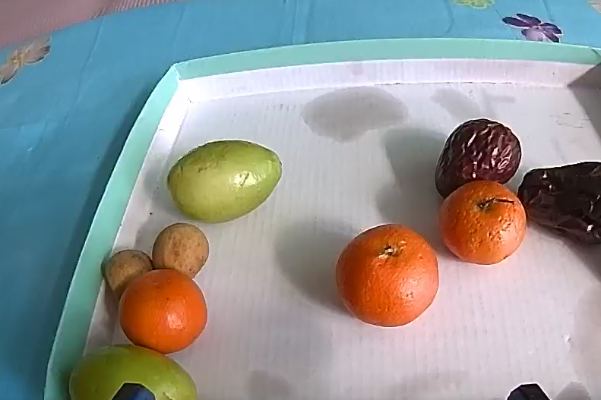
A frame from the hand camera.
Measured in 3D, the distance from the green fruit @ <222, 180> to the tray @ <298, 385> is 9.2 cm.
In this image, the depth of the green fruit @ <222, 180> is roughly 19.7 cm.
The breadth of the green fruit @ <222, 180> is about 3.6 cm.
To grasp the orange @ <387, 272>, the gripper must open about 3.8 cm.
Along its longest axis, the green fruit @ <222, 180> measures 5.1 cm.
